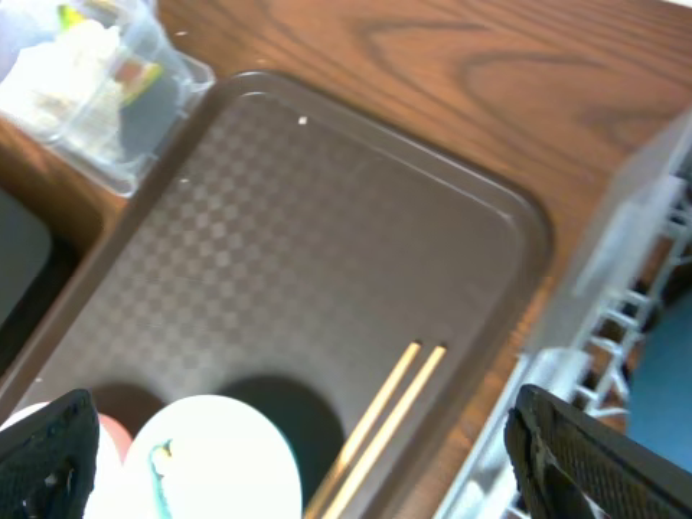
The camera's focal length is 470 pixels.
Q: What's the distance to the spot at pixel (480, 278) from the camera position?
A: 33.5 cm
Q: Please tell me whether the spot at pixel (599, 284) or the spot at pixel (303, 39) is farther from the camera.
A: The spot at pixel (303, 39)
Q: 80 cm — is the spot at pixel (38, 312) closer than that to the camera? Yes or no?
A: Yes
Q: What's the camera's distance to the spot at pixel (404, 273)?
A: 34.3 cm
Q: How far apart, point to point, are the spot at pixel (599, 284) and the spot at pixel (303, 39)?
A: 30.8 cm
